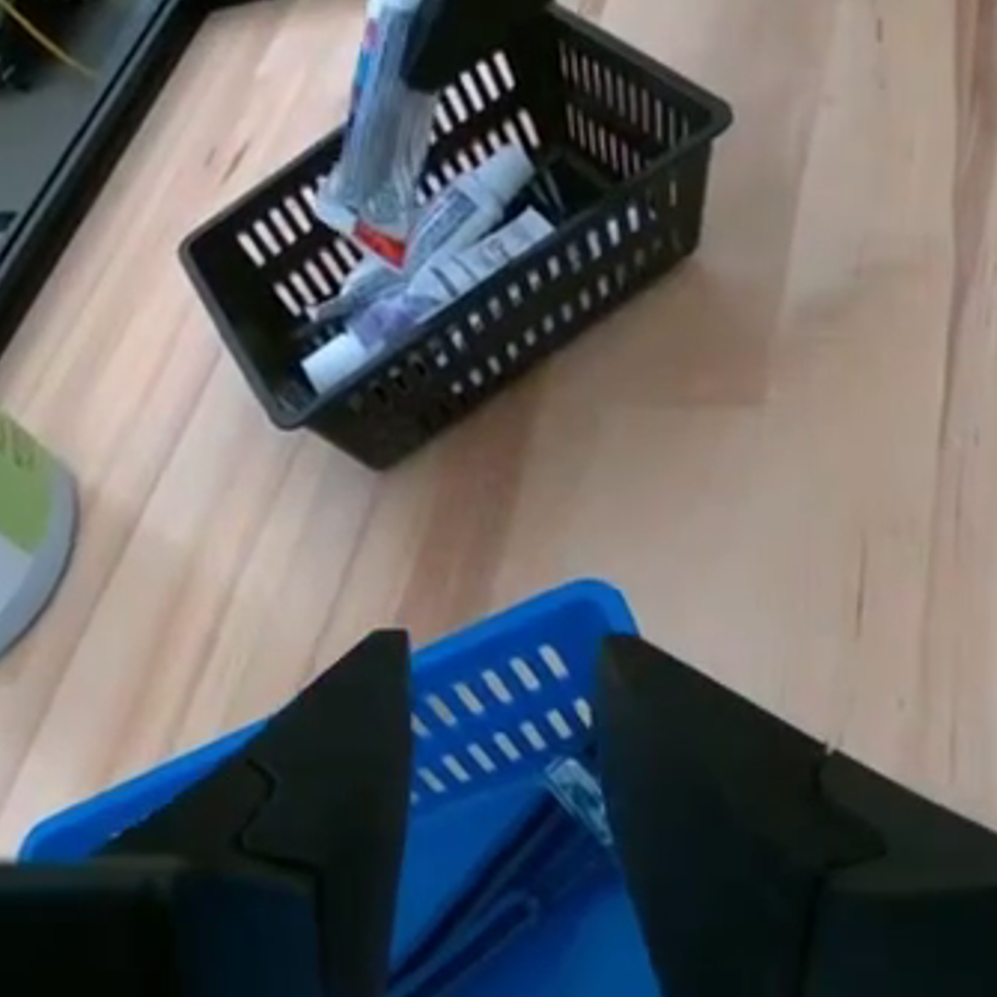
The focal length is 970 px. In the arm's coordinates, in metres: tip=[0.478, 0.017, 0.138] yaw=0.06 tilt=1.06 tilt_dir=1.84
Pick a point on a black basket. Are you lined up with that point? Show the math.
Black basket: pixel (620, 123)
Where the gripper would land if lowered straight down: (691, 966)
Offset right in the image ≈ 0.028 m (as if seen from straight overhead; perspective puts the point's pixel left of the landing spot)
Offset up in the image ≈ 0.248 m
Image right, in the arm's axes = (cos(yaw), sin(yaw)) = (cos(0.06), sin(0.06)) = (0.998, 0.060)
Image up, in the arm's axes = (-sin(yaw), cos(yaw)) = (-0.060, 0.998)
Move = offset right × image right + offset up × image up = 0.028 × (0.998, 0.060) + 0.248 × (-0.060, 0.998) = (0.013, 0.249) m
Target = tip + move = (0.478, 0.017) + (0.013, 0.249) = (0.491, 0.266) m
Distance to move = √(0.013² + 0.249²) = 0.249 m
Lined up (within 0.02 m)? 0.249 ≥ 0.02, so no
